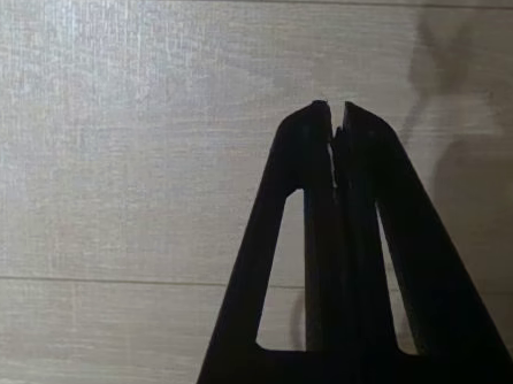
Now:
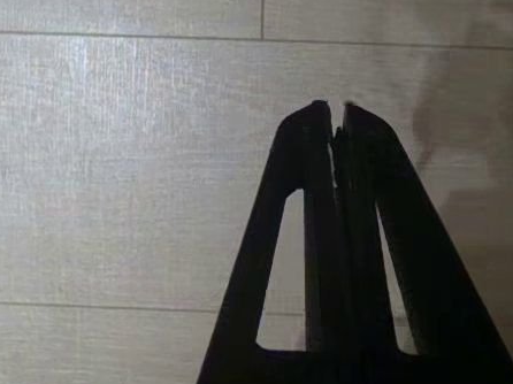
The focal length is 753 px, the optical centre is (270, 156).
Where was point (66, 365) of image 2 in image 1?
[62, 339]
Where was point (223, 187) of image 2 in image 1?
[222, 158]
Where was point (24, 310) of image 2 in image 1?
[18, 285]
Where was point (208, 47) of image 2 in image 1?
[205, 9]
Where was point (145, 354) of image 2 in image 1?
[144, 328]
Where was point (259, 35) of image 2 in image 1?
out of view
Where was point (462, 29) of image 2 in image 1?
out of view
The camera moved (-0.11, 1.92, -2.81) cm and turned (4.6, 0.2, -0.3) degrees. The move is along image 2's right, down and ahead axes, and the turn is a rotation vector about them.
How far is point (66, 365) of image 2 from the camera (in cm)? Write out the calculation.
In image 1: (62, 339)
Lens distortion: small
With the camera's turn undone = (62, 339) rotated by (-4.6, -0.2, 0.3) degrees = (53, 404)
Shift in y = 404 - 365 = 39 px
Pixels from centre = 404 - 156 = 248 px
Depth = (focal length * move down - pixels from centre * move ahead) / shift = (753 * 1.92 - 248 * (-2.81)) / 39 = (1445.76 - (-696.88)) / 39 = 2142.64 / 39 = 54.9 cm
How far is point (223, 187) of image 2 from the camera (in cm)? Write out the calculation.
In image 1: (222, 158)
Lens distortion: small
With the camera's turn undone = (222, 158) rotated by (-4.6, -0.2, 0.3) degrees = (219, 218)
Shift in y = 218 - 187 = 31 px
Pixels from centre = 218 - 156 = 62 px
Depth = (focal length * move down - pixels from centre * move ahead) / shift = (753 * 1.92 - 62 * (-2.81)) / 31 = (1445.76 - (-174.22)) / 31 = 1619.98 / 31 = 52.3 cm
